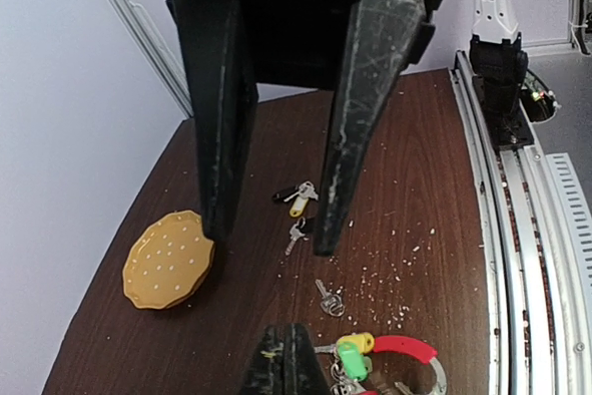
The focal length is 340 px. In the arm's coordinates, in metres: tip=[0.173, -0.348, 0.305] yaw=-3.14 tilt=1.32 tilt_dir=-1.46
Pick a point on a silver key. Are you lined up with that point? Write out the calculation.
Silver key: pixel (333, 305)
Spot straight below the gripper: below the image
Gap right in the image ~ -0.057 m
Gap up in the image ~ 0.147 m
Image right, in the arm's axes = (cos(yaw), sin(yaw)) = (cos(-3.14), sin(-3.14)) = (-1.000, -0.002)
Image up, in the arm's axes = (-sin(yaw), cos(yaw)) = (0.002, -1.000)
Move = gap right * image right + gap up * image up = -0.057 * (-1.000, -0.002) + 0.147 * (0.002, -1.000) = (0.057, -0.147) m
New position = tip + move = (0.173, -0.348) + (0.057, -0.147) = (0.230, -0.495) m
Length of the move = sqrt(0.057**2 + (-0.147)**2) = 0.158 m
Lined up (within 0.02 m)? 0.158 >= 0.02, so no
